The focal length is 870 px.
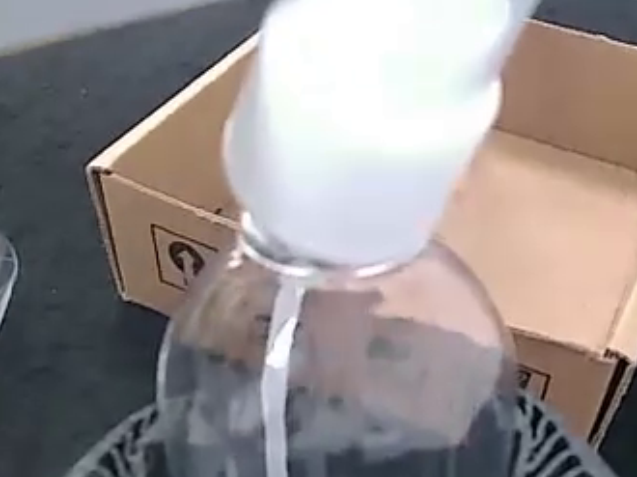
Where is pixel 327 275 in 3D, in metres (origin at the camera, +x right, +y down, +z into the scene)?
(0.001, 0.004, 0.095)

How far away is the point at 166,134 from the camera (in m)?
0.264

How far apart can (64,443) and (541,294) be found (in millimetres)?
148

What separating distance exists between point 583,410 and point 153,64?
0.847 ft

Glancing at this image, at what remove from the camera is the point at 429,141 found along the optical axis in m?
0.086

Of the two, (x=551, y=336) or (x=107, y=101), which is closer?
(x=551, y=336)

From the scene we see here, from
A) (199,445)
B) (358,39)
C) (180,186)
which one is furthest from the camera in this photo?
(180,186)

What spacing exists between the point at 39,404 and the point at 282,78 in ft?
0.618

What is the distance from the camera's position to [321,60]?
8.3cm

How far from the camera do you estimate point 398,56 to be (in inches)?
3.18

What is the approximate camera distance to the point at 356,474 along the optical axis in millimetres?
103

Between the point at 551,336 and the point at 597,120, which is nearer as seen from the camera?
the point at 551,336

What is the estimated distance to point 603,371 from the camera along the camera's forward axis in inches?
7.81

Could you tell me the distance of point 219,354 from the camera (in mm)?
103

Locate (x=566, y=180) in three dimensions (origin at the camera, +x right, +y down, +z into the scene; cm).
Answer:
(9.2, -2.1, 32.0)

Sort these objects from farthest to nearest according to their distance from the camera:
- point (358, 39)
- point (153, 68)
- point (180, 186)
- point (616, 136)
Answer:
point (153, 68), point (616, 136), point (180, 186), point (358, 39)

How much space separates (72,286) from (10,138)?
95 mm

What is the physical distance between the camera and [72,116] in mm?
361

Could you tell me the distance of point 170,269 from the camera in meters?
0.257

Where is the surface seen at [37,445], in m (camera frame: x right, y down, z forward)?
(-0.074, 0.055, 0.236)

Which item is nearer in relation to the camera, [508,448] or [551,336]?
[508,448]

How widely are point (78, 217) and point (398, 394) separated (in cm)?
23.4

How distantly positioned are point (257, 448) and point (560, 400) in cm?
12.8
